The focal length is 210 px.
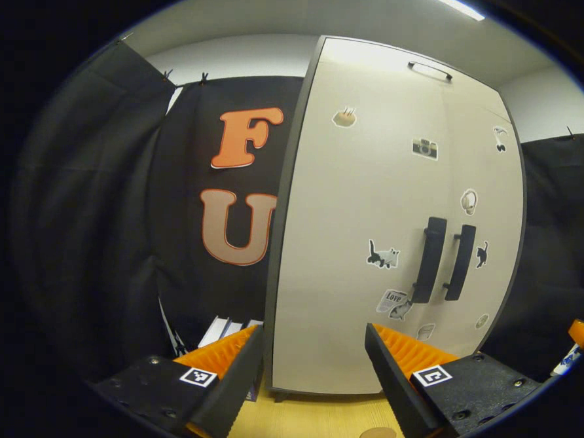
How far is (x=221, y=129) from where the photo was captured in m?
0.834

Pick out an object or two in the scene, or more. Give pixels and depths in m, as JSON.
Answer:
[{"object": "cabinet", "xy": [397, 217], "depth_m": 0.291}]

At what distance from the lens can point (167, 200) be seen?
787mm

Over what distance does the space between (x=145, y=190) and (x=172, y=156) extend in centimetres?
21.1

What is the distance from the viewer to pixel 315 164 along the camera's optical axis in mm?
312

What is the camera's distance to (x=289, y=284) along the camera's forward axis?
12.48 inches

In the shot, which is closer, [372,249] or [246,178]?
[372,249]

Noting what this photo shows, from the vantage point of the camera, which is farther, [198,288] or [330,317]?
[198,288]

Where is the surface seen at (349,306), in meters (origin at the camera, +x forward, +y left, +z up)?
(0.299, -0.090, -0.158)

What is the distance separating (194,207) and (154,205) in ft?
0.622

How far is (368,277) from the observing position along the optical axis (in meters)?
0.295

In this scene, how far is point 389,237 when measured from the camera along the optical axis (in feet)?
0.960

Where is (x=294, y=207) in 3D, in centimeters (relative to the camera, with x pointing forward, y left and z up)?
(31.5, -0.3, 1.9)

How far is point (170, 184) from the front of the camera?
2.615 feet

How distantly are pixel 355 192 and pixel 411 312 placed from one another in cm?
25.0

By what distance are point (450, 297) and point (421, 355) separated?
9.48 inches

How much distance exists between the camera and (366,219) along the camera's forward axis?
0.980 ft

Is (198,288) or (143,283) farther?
(198,288)
